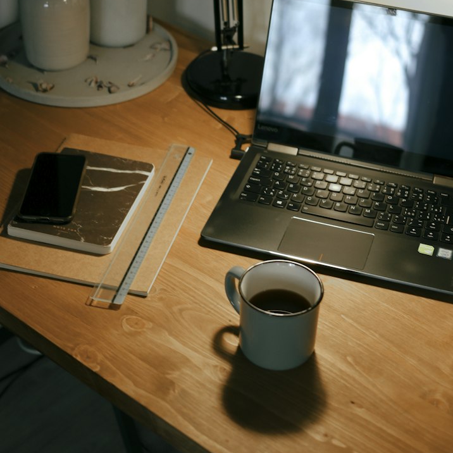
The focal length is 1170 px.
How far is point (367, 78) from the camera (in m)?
1.661
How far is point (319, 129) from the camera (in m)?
1.687
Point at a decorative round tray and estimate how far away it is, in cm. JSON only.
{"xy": [88, 75], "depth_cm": 185.0}
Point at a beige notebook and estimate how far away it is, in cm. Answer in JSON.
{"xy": [130, 242], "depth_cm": 151.7}
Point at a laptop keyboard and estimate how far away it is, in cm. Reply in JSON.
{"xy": [355, 198], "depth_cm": 158.1}
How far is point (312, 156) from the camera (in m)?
1.676
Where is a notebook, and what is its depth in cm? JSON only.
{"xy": [363, 145], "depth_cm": 166.8}
